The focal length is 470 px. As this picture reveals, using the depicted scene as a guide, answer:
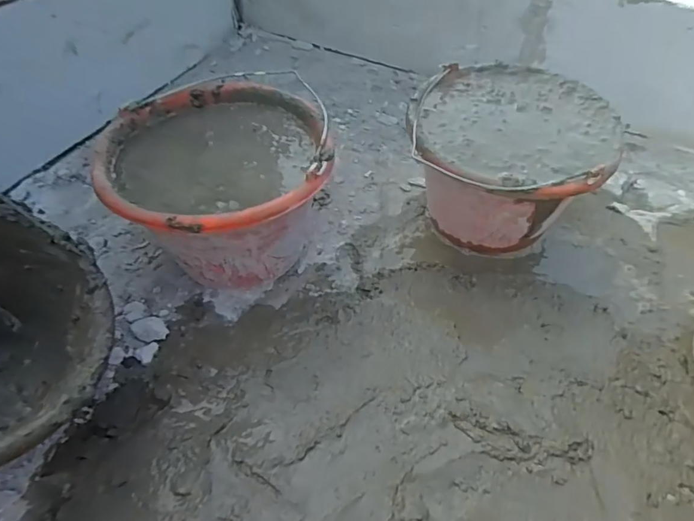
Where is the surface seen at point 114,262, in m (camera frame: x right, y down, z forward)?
(-0.295, 0.003, 0.621)

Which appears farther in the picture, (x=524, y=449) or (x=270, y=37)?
(x=270, y=37)

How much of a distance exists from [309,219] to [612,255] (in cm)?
41.3

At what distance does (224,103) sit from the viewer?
0.596 metres

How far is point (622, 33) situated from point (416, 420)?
65.8 centimetres

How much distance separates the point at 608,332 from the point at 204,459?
44.5 centimetres

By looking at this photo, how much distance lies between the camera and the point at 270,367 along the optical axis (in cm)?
50.4

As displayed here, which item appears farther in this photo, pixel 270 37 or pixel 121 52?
pixel 270 37

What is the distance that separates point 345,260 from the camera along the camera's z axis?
612 millimetres

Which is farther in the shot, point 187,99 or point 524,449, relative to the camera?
point 187,99

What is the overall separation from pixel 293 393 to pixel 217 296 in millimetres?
168

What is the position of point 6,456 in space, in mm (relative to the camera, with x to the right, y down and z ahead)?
(-234, 135, 340)

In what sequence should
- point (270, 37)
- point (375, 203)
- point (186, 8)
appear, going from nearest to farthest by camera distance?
1. point (375, 203)
2. point (186, 8)
3. point (270, 37)

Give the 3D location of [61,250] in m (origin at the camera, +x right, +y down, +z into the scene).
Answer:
(-0.264, -0.009, 0.456)

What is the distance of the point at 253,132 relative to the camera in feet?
1.814

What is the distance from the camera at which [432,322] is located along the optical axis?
53.4 centimetres

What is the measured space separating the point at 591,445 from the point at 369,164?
49.1cm

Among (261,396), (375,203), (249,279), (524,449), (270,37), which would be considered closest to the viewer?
(524,449)

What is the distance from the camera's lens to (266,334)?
1.747ft

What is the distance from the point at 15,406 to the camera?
426 mm

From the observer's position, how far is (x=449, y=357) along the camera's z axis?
502 mm

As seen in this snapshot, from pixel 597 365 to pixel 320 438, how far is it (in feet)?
0.988

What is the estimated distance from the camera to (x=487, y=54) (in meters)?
0.808
